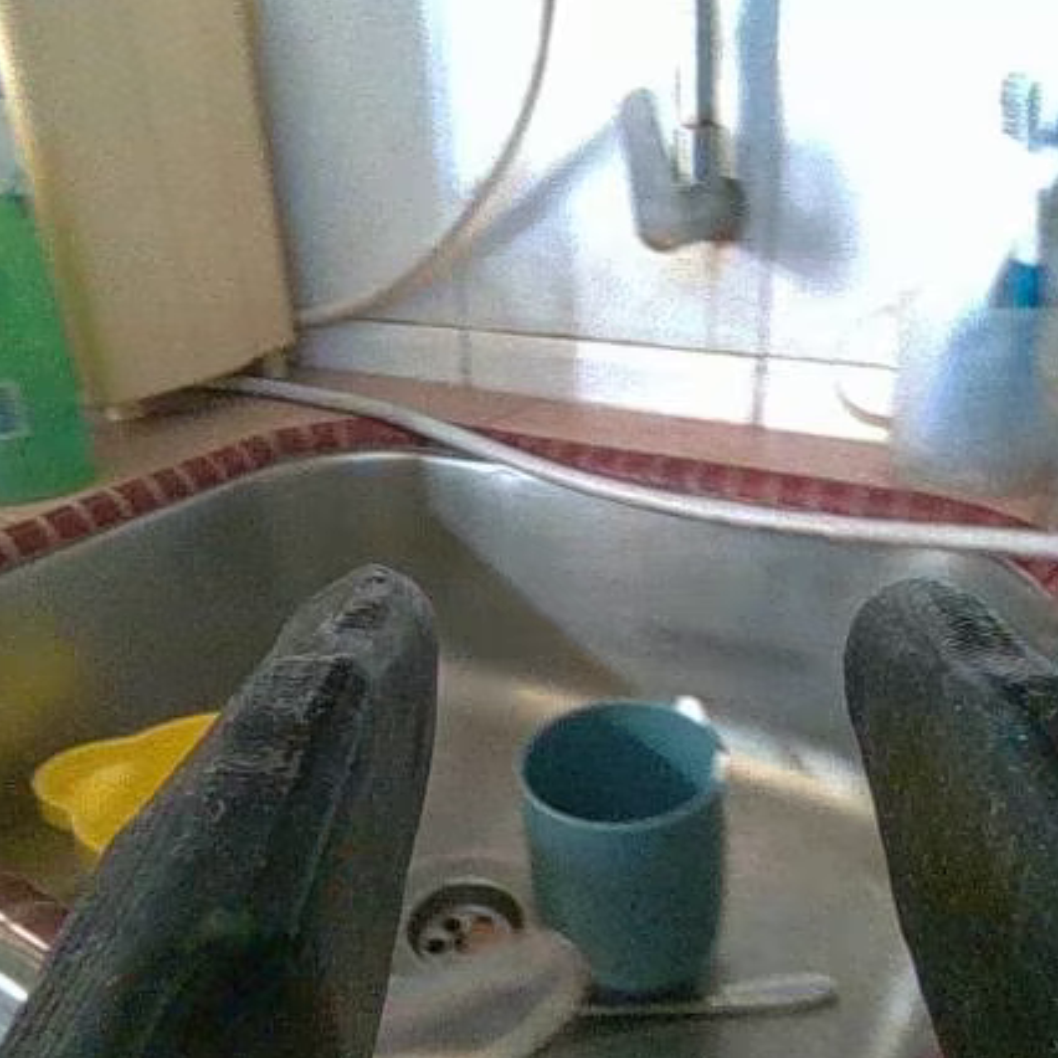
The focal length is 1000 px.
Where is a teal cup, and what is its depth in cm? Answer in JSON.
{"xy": [622, 838], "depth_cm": 34.3}
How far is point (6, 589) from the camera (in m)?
0.42
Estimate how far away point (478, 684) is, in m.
0.55
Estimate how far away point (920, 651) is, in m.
0.09
